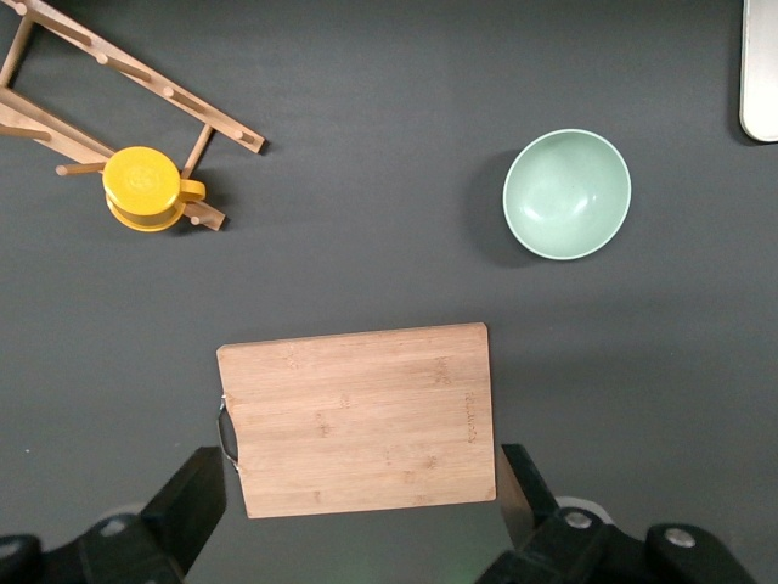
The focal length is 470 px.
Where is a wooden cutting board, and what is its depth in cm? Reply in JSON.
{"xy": [366, 420], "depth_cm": 59.1}
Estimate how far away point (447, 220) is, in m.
0.554
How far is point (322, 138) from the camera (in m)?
0.536
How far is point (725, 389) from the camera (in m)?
0.592
